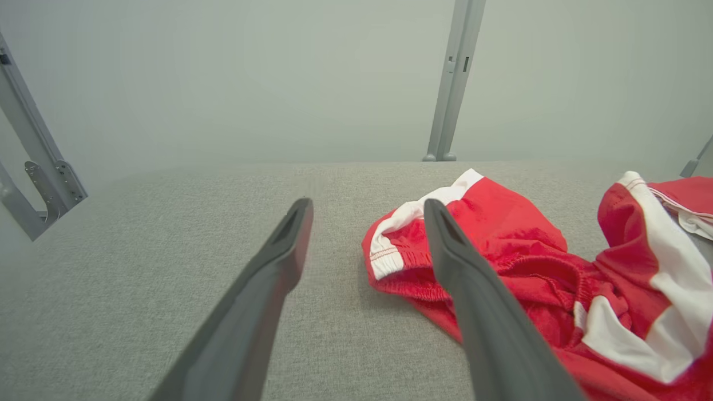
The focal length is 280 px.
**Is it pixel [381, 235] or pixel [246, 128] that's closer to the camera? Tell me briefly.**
Pixel [381, 235] is the nearer one.

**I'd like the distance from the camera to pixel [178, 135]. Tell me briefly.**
I'd say 70.7 centimetres.

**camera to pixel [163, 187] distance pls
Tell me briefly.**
Looks like 39.4 centimetres.

